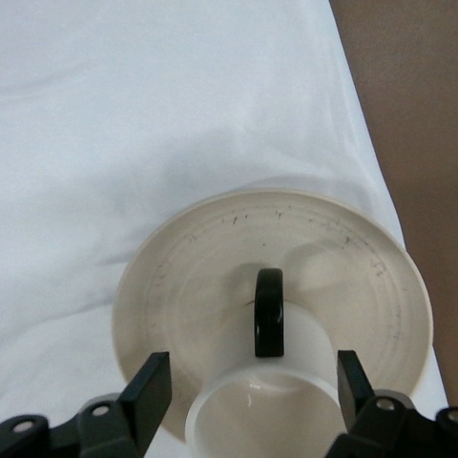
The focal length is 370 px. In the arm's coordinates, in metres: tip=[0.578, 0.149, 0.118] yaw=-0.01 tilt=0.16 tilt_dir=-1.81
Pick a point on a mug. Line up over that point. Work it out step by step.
Mug: pixel (266, 414)
Where the gripper would land: (261, 314)
Offset right in the image ≈ -0.002 m
Offset up in the image ≈ -0.113 m
Image right, in the arm's axes = (cos(yaw), sin(yaw)) = (cos(-0.01), sin(-0.01)) = (1.000, -0.010)
Image up, in the arm's axes = (-sin(yaw), cos(yaw)) = (0.010, 1.000)
Move = offset right × image right + offset up × image up = -0.002 × (1.000, -0.010) + (-0.113) × (0.010, 1.000) = (-0.003, -0.113) m
New position = tip + move = (0.578, 0.149) + (-0.003, -0.113) = (0.575, 0.036) m
Distance to move = √((-0.003)² + (-0.113)²) = 0.113 m
Already lined up (within 0.02 m)? 0.113 ≥ 0.02, so no
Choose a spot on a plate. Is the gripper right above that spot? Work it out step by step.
Plate: pixel (352, 248)
Where the gripper would land: (261, 314)
Offset right in the image ≈ 0.060 m
Offset up in the image ≈ 0.020 m
Image right, in the arm's axes = (cos(yaw), sin(yaw)) = (cos(-0.01), sin(-0.01)) = (1.000, -0.010)
Image up, in the arm's axes = (-sin(yaw), cos(yaw)) = (0.010, 1.000)
Move = offset right × image right + offset up × image up = 0.060 × (1.000, -0.010) + 0.020 × (0.010, 1.000) = (0.060, 0.019) m
New position = tip + move = (0.578, 0.149) + (0.060, 0.019) = (0.638, 0.168) m
Distance to move = √(0.060² + 0.019²) = 0.063 m
Lined up (within 0.02 m)? 0.063 ≥ 0.02, so no
